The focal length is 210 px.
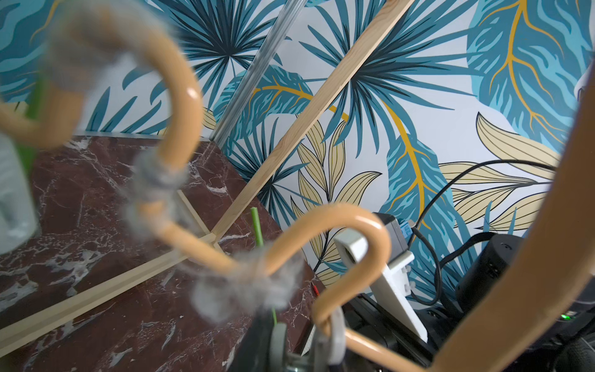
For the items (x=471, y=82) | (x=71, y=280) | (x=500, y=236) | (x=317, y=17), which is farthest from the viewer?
(x=317, y=17)

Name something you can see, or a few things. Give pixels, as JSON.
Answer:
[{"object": "clothes hanger", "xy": [521, 257]}]

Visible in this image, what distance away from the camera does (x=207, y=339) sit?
1.152ft

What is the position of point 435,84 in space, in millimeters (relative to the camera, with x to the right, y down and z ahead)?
(329, -224, 495)

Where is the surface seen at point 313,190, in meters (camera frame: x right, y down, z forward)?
(0.054, 0.016, 0.670)

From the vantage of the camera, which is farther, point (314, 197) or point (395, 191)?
point (314, 197)

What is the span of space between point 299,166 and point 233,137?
11.62 inches

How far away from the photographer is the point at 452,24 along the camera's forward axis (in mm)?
466

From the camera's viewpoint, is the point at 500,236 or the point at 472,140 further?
the point at 472,140

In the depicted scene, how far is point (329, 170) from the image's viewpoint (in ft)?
2.091

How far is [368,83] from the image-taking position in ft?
1.830

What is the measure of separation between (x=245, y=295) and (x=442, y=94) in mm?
600

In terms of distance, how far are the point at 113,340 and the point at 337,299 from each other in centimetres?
36.3

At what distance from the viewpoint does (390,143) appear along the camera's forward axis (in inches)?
21.81

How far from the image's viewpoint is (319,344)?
2.83 inches

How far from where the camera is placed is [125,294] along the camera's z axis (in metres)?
0.319

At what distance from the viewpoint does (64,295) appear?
276 mm

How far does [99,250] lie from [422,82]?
0.724 metres
